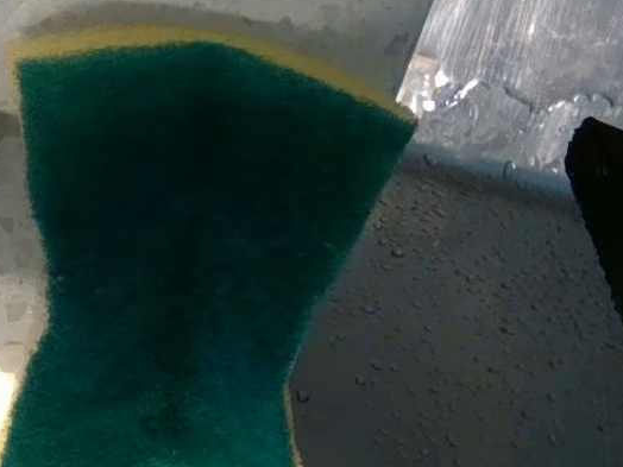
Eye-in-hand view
**Question:** What's the camera depth reading for point column 130, row 237? Round it.
**Answer:** 0.12 m.

**Question:** Depth reading at point column 80, row 14? Round it.
**Answer:** 0.12 m.

**Question:** Checking: how far is point column 163, row 76 from point column 337, row 229? Round it.
**Answer:** 0.04 m.

**Question:** how far away is point column 4, row 247 from the camera in this shot
Round it.
**Answer:** 0.14 m.

**Question:** Depth estimate for point column 163, row 76, please. Round it.
**Answer:** 0.11 m.

**Question:** Between point column 88, row 31 and point column 262, row 248, what's the distance? Round it.
**Answer:** 0.05 m.

**Question:** please estimate depth for point column 88, row 31
Round it.
**Answer:** 0.12 m.

